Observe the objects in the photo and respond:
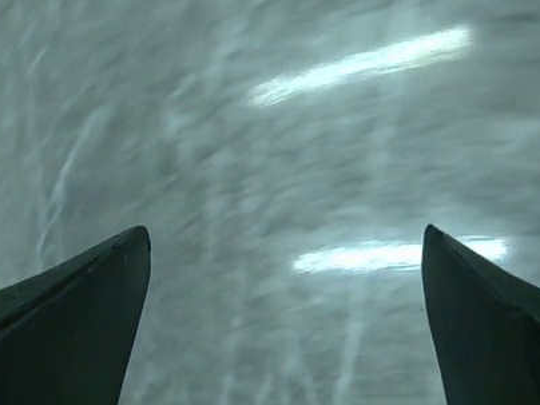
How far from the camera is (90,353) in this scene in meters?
0.113

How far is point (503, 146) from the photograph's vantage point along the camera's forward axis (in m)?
0.231

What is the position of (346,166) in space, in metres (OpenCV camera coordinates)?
(0.041, -0.019, 0.276)

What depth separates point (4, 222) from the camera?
47.3 centimetres

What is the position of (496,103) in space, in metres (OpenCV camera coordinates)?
(0.102, -0.044, 0.228)

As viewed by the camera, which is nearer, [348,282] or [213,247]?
[348,282]

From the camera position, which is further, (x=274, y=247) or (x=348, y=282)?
(x=274, y=247)

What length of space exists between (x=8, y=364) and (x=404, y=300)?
22.4 centimetres

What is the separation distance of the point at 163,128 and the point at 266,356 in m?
0.159

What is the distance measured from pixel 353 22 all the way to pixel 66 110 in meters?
0.237

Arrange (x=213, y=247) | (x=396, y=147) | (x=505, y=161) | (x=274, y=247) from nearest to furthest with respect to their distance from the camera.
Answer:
(x=505, y=161)
(x=396, y=147)
(x=274, y=247)
(x=213, y=247)

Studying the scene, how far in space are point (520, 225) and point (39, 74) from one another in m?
0.350

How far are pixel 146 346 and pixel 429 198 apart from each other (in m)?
0.250

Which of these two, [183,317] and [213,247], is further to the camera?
[183,317]

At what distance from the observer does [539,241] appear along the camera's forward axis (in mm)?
231

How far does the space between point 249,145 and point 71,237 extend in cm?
19.4

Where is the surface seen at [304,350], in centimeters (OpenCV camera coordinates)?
(2.1, 8.9, 32.0)

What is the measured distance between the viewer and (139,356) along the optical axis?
16.09 inches

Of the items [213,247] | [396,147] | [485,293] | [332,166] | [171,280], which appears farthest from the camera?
[171,280]

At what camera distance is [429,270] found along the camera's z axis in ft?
0.456

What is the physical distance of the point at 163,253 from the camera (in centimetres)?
36.9

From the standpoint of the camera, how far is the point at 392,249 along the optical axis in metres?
0.273

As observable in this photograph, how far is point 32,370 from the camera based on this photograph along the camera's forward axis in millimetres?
90
